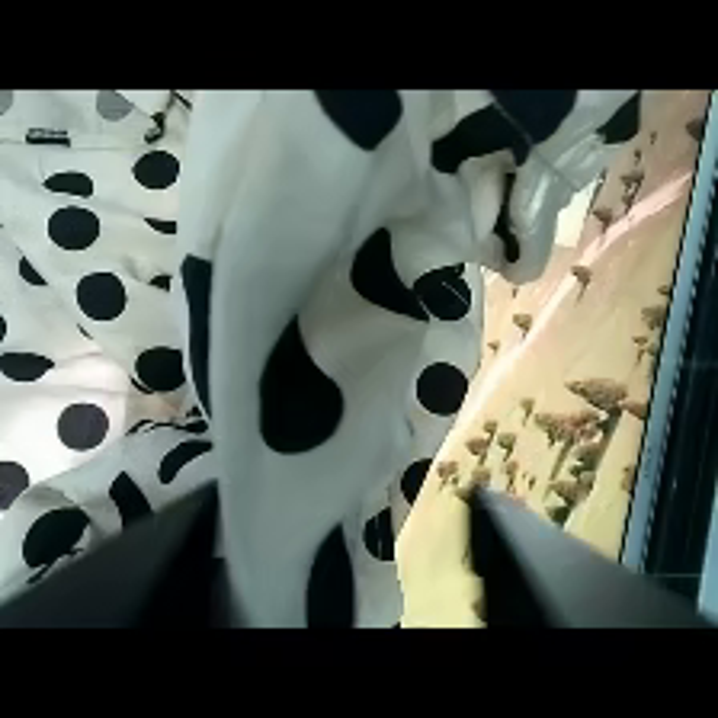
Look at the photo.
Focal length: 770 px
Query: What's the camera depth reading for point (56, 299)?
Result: 444 mm
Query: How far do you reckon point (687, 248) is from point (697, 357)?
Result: 67 mm
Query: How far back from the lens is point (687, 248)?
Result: 446 mm
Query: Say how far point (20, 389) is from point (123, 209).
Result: 122 mm
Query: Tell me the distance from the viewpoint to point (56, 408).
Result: 425 mm
